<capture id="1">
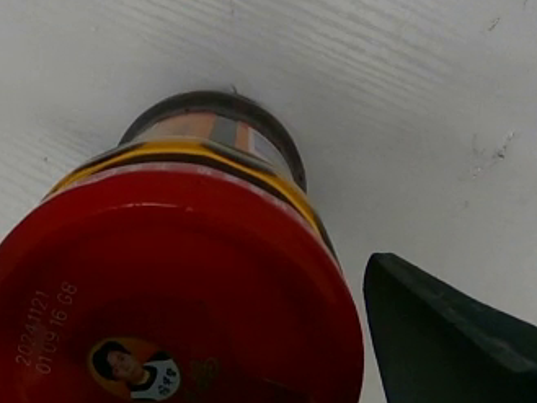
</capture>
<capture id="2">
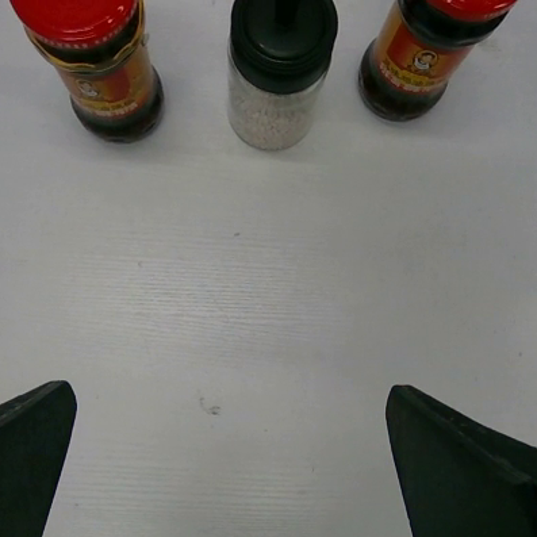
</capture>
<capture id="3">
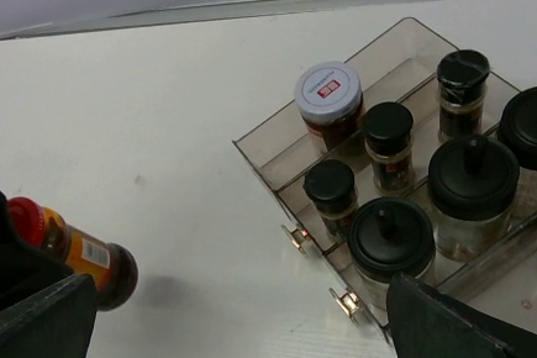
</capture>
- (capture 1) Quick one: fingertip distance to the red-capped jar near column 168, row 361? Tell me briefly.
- approx 1.9 in
